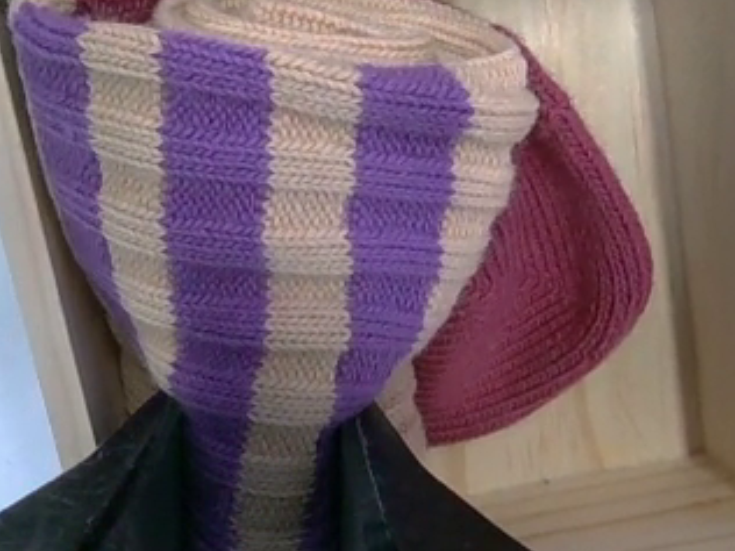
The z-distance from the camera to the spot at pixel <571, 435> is 7.3 inches.
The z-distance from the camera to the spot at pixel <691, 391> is 7.3 inches.
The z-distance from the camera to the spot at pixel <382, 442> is 4.5 inches.
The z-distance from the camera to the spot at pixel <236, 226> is 4.2 inches.
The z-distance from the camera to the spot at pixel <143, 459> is 4.2 inches.
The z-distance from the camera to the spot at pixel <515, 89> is 4.5 inches.
